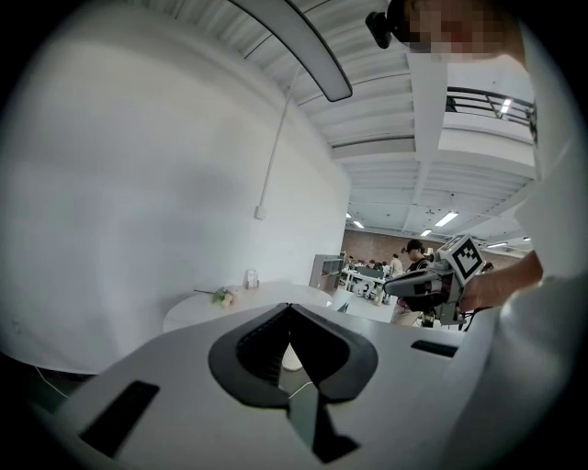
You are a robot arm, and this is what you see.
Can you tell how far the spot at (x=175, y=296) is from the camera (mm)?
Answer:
About 638 mm.
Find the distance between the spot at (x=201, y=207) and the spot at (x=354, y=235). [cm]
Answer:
I get 546.8 cm.
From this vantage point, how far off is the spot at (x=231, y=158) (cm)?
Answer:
Roughly 79.5 cm from the viewpoint.
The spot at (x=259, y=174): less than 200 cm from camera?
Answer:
Yes.
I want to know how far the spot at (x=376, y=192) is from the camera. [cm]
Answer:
287.1 cm from the camera.
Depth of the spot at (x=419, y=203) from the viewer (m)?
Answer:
2.369 m, roughly.
